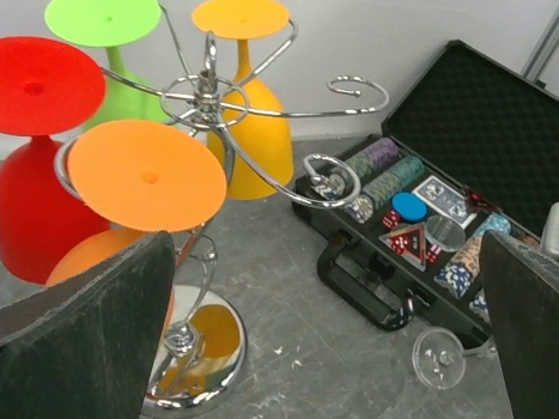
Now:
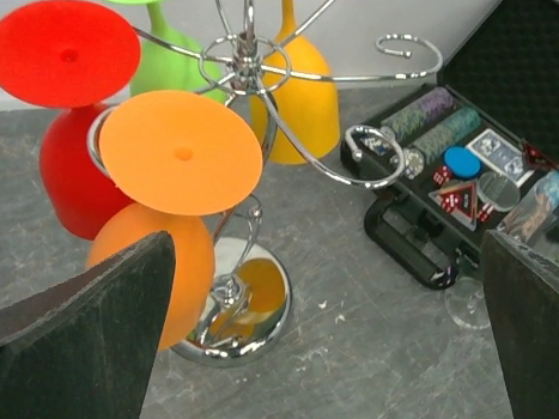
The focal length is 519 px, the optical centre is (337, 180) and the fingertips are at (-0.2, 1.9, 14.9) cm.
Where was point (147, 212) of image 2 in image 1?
[109, 242]
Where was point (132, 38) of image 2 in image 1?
[97, 75]
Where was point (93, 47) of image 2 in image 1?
[59, 81]
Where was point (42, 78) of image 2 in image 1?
[7, 108]
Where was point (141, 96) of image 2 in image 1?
[110, 123]
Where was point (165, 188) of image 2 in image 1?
[136, 208]
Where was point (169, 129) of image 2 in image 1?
[136, 154]
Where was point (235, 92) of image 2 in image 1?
[196, 126]
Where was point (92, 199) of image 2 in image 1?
[44, 240]
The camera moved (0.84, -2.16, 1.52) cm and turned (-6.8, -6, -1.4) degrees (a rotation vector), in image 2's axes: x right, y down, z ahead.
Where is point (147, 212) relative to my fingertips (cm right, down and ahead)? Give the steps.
Same point in image 1: (109, 242)
Lens distortion: small
With the camera's turn undone = (109, 242) rotated by (6.8, 6, 1.4) degrees = (172, 174)
Parallax in y = 174 - 212 = -38 px
Pixels from centre = 174 - 180 = -6 px
Depth = (focal length * move down - pixels from centre * move ahead) / parallax = (519 * (-2.16) - (-6) * 1.52) / (-38) = (-1121.04 - (-9.12)) / (-38) = -1111.92 / (-38) = 29.3 cm
Right of the camera = (x - centre x) * depth / focal length = (147 - 337) * 29.3 / 519 = -10.7 cm
Down from the camera = (y - centre y) * depth / focal length = (212 - 180) * 29.3 / 519 = 1.8 cm
Offset = (right, down, depth) - fingertips = (-10.7, 1.8, 29.3) - (-0.2, 1.9, 14.9) = (-10.5, -0.1, 14.4) cm
Between the fingers? no
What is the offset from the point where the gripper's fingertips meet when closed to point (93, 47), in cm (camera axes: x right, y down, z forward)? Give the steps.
Same point in image 1: (59, 81)
Lens distortion: small
With the camera's turn undone = (59, 81) rotated by (6.8, 6, 1.4) degrees = (122, 16)
Parallax in y = 16 - 47 = -31 px
Pixels from centre = 16 - 180 = -164 px
Depth = (focal length * move down - pixels from centre * move ahead) / parallax = (519 * (-2.16) - (-164) * 1.52) / (-31) = (-1121.04 - (-249.28)) / (-31) = -871.76 / (-31) = 28.1 cm
Right of the camera = (x - centre x) * depth / focal length = (93 - 337) * 28.1 / 519 = -13.2 cm
Down from the camera = (y - centre y) * depth / focal length = (47 - 180) * 28.1 / 519 = -7.2 cm
Offset = (right, down, depth) - fingertips = (-13.2, -7.2, 28.1) - (-0.2, 1.9, 14.9) = (-13.0, -9.1, 13.2) cm
Between the fingers? no
